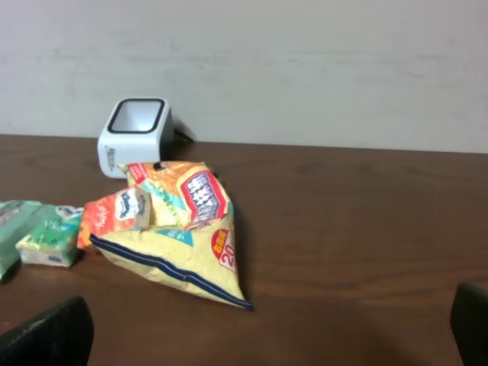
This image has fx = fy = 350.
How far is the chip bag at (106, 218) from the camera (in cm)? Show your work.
Actual size ≈ 7.6 cm
Edge pixels: (80, 230), (150, 200)
Size in the image = √((150 − 80)² + (230 − 200)²) = 76 px
Distance from the camera = focal length × actual size ÷ size in the image = 350 × 7.6 ÷ 76 = 35.0 cm
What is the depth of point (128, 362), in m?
0.27
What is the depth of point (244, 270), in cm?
34.8
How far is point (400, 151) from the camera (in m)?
0.59
